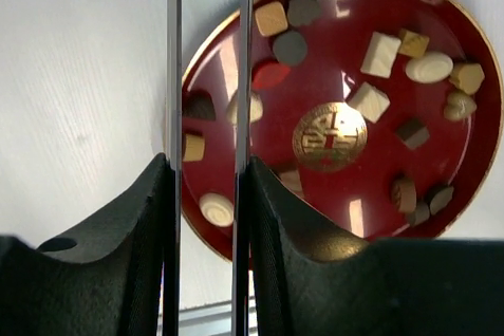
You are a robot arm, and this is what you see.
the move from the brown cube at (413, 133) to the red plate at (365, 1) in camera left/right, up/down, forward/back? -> Left 2.1 in; up 4.3 in; back 1.1 in.
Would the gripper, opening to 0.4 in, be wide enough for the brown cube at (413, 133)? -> No.
